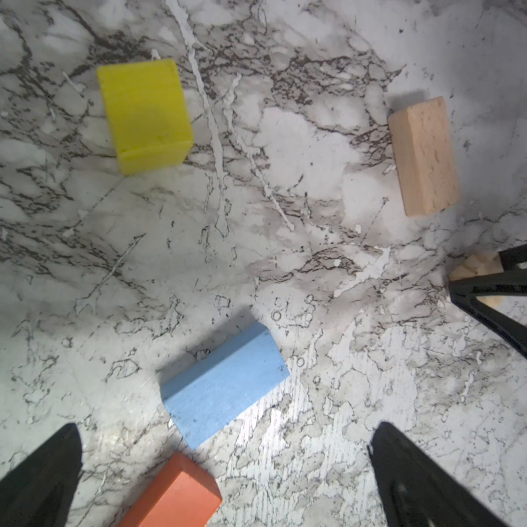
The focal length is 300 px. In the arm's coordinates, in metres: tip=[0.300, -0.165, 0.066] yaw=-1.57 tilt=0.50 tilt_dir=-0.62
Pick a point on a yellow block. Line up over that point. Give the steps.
Yellow block: pixel (146, 115)
Spot straight below the gripper: (190, 381)
Gap right in the image ≈ -0.019 m
Gap up in the image ≈ 0.105 m
Image right, in the arm's axes = (cos(yaw), sin(yaw)) = (cos(-1.57), sin(-1.57)) = (0.001, -1.000)
Image up, in the arm's axes = (-sin(yaw), cos(yaw)) = (1.000, 0.001)
Move = gap right × image right + gap up × image up = -0.019 × (0.001, -1.000) + 0.105 × (1.000, 0.001) = (0.105, 0.019) m
Goal = tip + move = (0.300, -0.165) + (0.105, 0.019) = (0.405, -0.146) m
Length of the move = √(0.105² + 0.019²) = 0.107 m
Lined up already (within 0.02 m)? 0.107 ≥ 0.02, so no
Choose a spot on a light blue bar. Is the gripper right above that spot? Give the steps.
Light blue bar: pixel (224, 383)
Spot straight below the gripper: (190, 381)
Gap right in the image ≈ 0.017 m
Gap up in the image ≈ -0.002 m
Image right, in the arm's axes = (cos(yaw), sin(yaw)) = (cos(-1.57), sin(-1.57)) = (0.001, -1.000)
Image up, in the arm's axes = (-sin(yaw), cos(yaw)) = (1.000, 0.001)
Move = gap right × image right + gap up × image up = 0.017 × (0.001, -1.000) + (-0.002) × (1.000, 0.001) = (-0.002, -0.017) m
Goal = tip + move = (0.300, -0.165) + (-0.002, -0.017) = (0.298, -0.182) m
Length of the move = √((-0.002)² + (-0.017)²) = 0.017 m
Lined up (within 0.02 m)? 0.017 < 0.02, so yes
